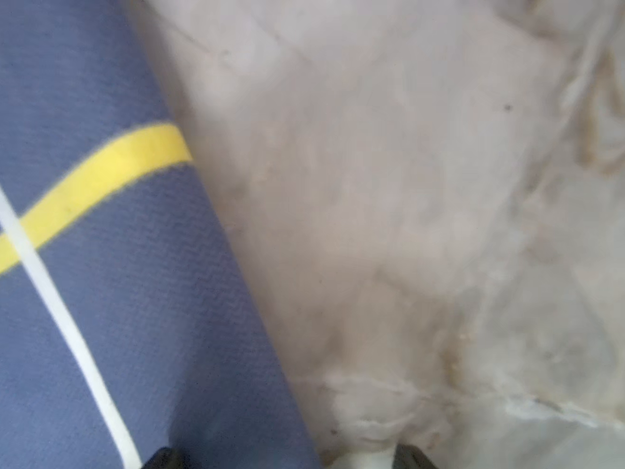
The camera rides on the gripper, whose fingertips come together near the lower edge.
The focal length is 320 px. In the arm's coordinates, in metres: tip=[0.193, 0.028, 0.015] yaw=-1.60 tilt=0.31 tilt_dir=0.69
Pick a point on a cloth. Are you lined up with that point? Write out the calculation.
Cloth: at (55, 339)
Going straight down, the gripper lands at: (291, 464)
Gap right in the image ≈ -0.071 m
Gap up in the image ≈ 0.034 m
Image right, in the arm's axes = (cos(yaw), sin(yaw)) = (cos(-1.60), sin(-1.60)) = (-0.029, -1.000)
Image up, in the arm's axes = (-sin(yaw), cos(yaw)) = (1.000, -0.029)
Move = gap right · image right + gap up · image up = -0.071 · (-0.029, -1.000) + 0.034 · (1.000, -0.029) = (0.036, 0.070) m
Target = tip + move = (0.193, 0.028) + (0.036, 0.070) = (0.229, 0.098) m
Length of the move = √(0.036² + 0.070²) = 0.079 m
Lined up (within 0.02 m)? 0.079 ≥ 0.02, so no
